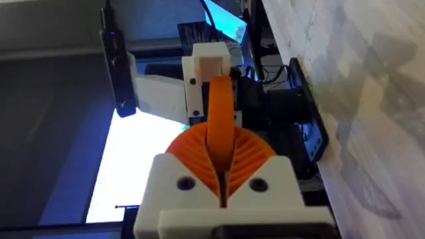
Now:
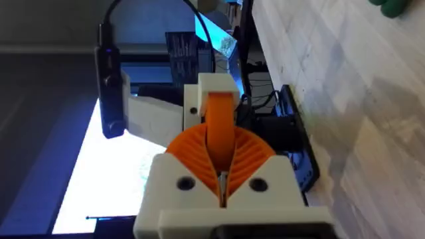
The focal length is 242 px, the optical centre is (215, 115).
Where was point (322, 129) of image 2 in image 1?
[329, 96]
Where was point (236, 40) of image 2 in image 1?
[245, 24]
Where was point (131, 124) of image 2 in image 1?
[141, 102]
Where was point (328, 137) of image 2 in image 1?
[334, 102]
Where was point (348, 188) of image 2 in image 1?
[355, 149]
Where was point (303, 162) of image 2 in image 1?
[312, 131]
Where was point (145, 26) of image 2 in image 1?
[157, 20]
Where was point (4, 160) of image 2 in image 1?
[38, 157]
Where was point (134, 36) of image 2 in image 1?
[148, 31]
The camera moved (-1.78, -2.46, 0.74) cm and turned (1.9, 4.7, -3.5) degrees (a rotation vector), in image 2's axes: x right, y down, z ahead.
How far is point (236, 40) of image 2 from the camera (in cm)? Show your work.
Same point in image 1: (245, 24)
Lens distortion: small
Corrected for the turn = (245, 24) rotated by (-1.9, -4.7, 3.5) degrees = (230, 35)
Parallax in x = 230 - 236 = -6 px, too small to triangulate
Estimated depth: about 93.4 cm
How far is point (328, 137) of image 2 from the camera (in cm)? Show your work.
Same point in image 1: (334, 102)
Lens distortion: small
Corrected for the turn = (334, 102) rotated by (-1.9, -4.7, 3.5) degrees = (310, 117)
Parallax in y = 117 - 137 = -20 px
Pixels from centre = 117 - 115 = 2 px
Depth = (focal length * move down - pixels from centre * move ahead) / parallax = (242 * (-2.46) - 2 * 0.74) / (-20) = (-595.32 - 1.48) / (-20) = -596.8 / (-20) = 29.8 cm
